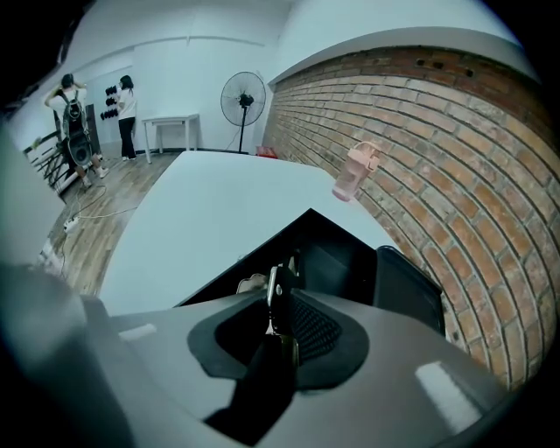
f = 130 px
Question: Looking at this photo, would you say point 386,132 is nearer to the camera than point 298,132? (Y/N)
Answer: Y

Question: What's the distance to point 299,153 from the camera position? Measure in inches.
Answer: 41.9 inches

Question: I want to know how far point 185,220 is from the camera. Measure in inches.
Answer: 7.8 inches

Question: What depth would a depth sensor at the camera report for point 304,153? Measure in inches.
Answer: 38.9 inches

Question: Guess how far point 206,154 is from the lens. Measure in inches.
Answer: 15.8 inches

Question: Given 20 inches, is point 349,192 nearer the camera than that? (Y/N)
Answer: Y

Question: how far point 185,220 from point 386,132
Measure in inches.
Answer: 28.6 inches

